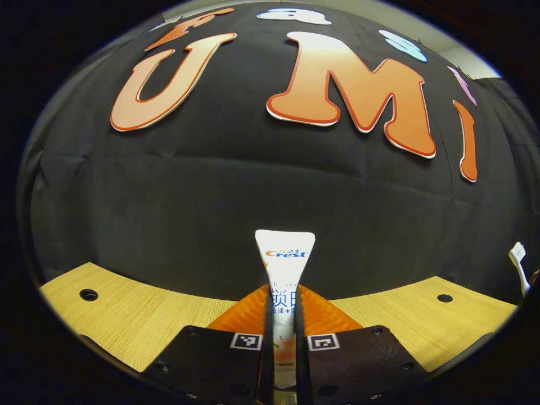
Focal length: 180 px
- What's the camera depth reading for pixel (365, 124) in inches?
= 10.2
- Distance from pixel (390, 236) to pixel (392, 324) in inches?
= 8.9
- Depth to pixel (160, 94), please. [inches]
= 9.8
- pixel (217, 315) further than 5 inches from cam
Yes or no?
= yes
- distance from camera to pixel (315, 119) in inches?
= 10.3
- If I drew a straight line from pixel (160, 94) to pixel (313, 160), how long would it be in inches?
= 13.6
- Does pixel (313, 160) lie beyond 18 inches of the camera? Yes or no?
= no
